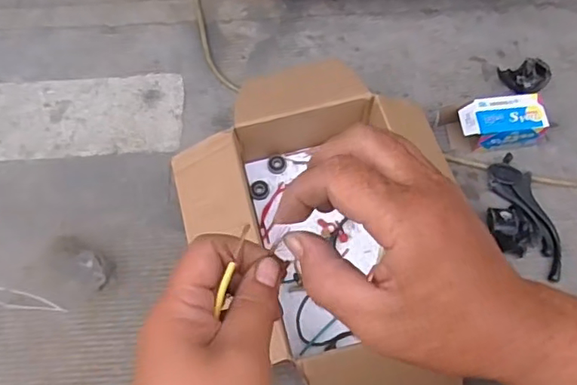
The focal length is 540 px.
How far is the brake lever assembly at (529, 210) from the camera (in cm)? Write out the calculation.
Edges: (496, 162), (552, 282)
Physical size ≈ 19.3 cm
Size in the image = √((552 − 496)² + (282 − 162)²) = 132 px
Distance = focal length × physical size / size in the image = 540 × 19.3 / 132 = 79.0 cm
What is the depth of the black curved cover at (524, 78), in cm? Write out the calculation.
Edges: (497, 74), (551, 74)
Physical size ≈ 9.0 cm
Size in the image = 551 − 497 = 54 px
Distance = focal length × physical size / size in the image = 540 × 9.0 / 54 = 90.0 cm
